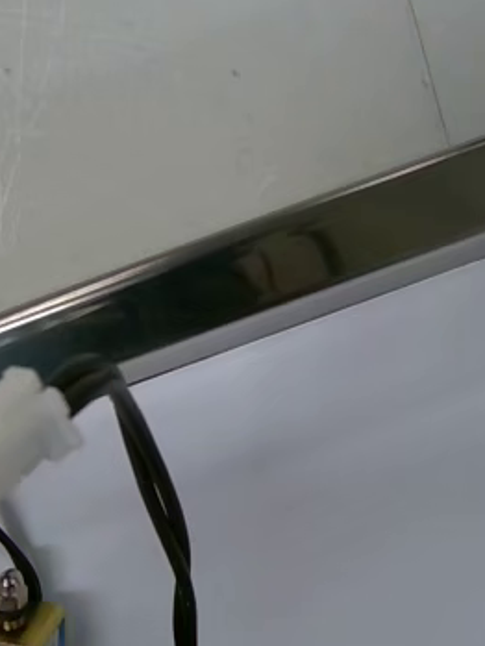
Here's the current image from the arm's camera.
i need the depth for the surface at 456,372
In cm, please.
About 13.7 cm
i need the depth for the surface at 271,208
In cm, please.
About 12.8 cm
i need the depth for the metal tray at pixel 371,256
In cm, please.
About 10.0 cm
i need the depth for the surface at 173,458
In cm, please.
About 13.5 cm
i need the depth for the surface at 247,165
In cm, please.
About 12.6 cm
